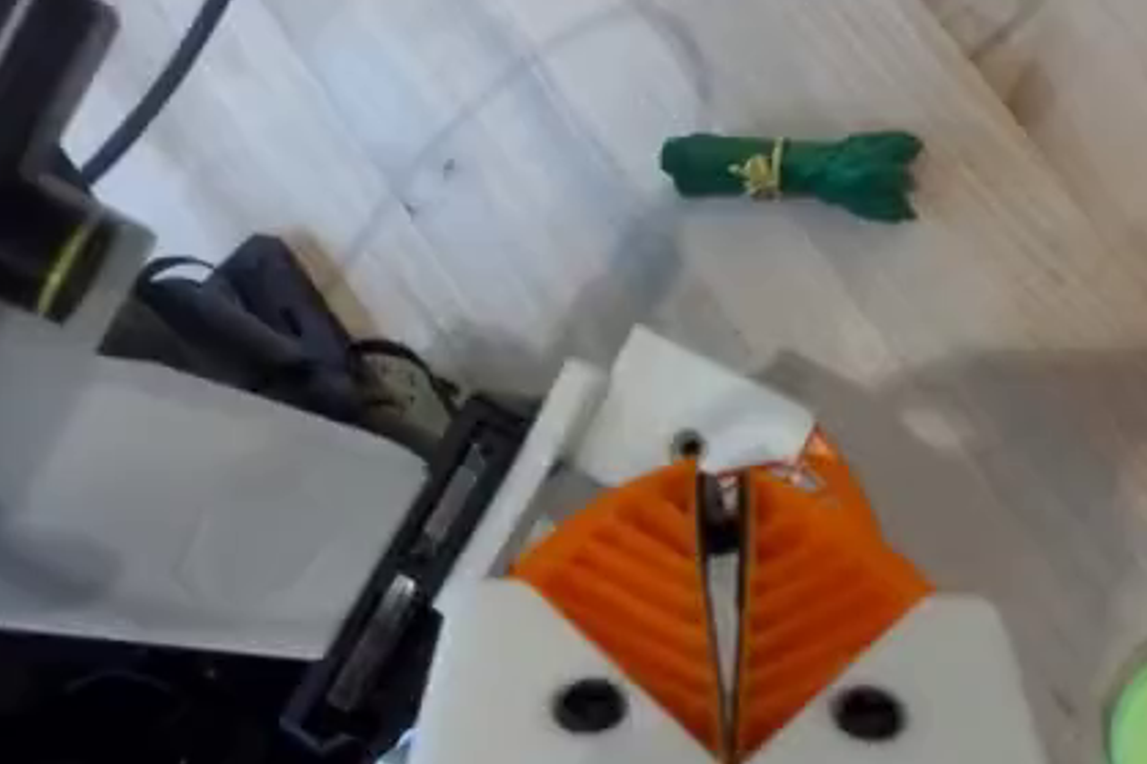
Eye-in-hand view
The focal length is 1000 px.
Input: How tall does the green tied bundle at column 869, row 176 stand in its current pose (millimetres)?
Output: 22 mm
